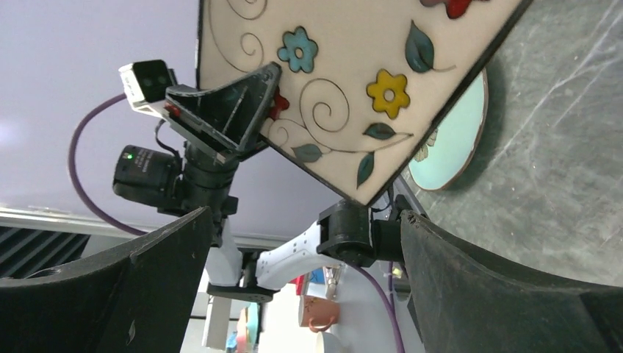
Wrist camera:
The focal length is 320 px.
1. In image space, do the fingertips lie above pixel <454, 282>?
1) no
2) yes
2
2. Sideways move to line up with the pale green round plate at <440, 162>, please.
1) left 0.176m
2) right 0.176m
2
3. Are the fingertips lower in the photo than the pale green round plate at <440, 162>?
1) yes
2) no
1
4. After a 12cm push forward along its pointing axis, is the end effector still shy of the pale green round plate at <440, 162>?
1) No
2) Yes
2
